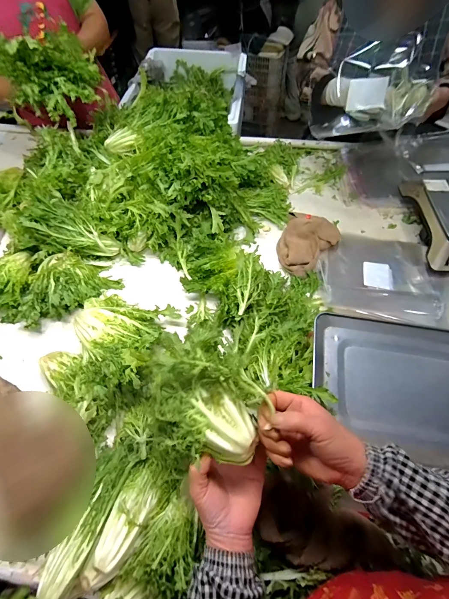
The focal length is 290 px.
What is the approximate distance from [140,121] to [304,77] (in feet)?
1.671

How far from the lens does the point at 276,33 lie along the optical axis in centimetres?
202.3

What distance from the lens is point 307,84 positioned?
85.9 centimetres

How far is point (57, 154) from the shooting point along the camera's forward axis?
2.409 ft

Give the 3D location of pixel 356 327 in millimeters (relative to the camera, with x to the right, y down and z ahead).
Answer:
(243, 53, 529)

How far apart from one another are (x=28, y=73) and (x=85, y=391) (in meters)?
0.755

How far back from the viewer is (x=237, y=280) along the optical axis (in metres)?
0.625

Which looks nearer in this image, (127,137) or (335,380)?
(335,380)

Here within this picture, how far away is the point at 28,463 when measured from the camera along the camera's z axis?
1.652ft

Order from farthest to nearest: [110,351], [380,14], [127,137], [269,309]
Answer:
[380,14] → [127,137] → [269,309] → [110,351]

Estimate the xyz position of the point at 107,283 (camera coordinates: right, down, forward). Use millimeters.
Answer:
(-293, -41, 720)

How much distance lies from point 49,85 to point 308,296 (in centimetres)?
80.9

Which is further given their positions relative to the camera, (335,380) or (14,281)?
(14,281)

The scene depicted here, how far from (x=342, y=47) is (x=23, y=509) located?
1.308 meters

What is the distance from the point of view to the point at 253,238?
0.783m

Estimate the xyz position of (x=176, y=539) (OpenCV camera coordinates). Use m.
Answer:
(-0.068, 0.339, 0.405)

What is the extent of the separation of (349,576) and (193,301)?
1.757ft

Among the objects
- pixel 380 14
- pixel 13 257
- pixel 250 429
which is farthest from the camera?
pixel 380 14

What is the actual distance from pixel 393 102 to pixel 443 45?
30.0cm

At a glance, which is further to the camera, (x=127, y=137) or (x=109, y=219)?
(x=127, y=137)

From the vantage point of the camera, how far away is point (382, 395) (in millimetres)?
483

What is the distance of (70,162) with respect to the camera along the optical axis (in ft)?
2.398

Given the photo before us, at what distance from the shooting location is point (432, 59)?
793 mm
